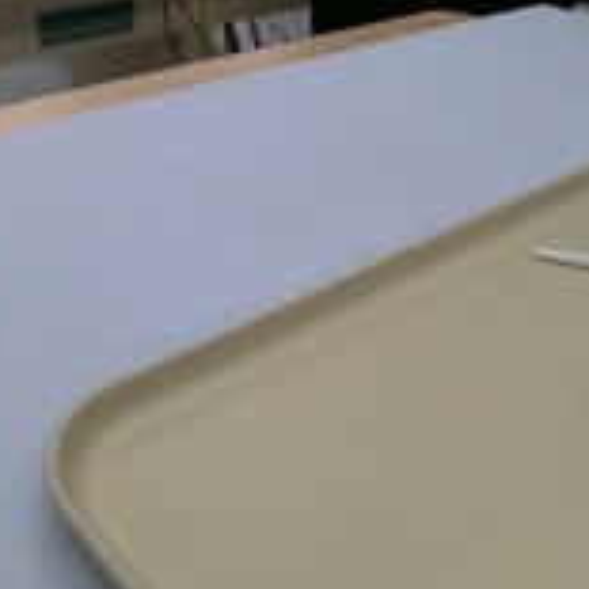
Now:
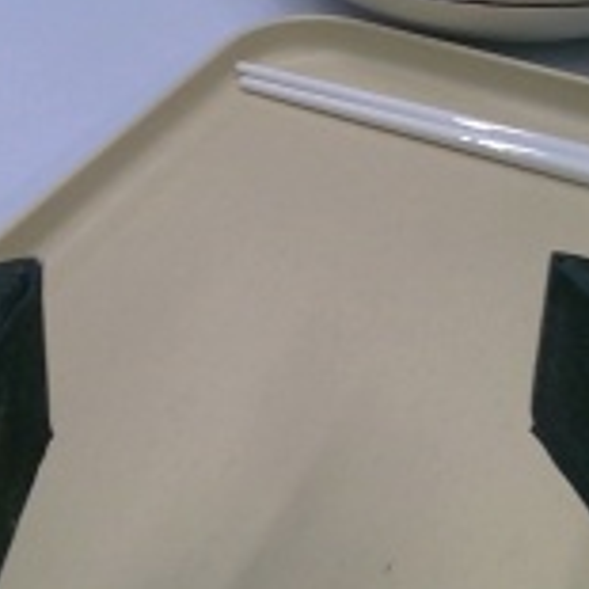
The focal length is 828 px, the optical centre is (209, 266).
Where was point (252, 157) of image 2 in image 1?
out of view
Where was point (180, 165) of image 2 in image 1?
out of view
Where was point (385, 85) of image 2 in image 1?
out of view
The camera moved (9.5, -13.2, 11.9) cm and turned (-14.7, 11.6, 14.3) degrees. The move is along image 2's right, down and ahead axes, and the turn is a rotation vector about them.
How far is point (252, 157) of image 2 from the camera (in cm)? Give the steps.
Match in image 1: out of view, so can't triangulate
Estimated depth ≈ 25.1 cm
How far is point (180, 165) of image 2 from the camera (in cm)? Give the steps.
Match in image 1: out of view, so can't triangulate
Estimated depth ≈ 25.2 cm
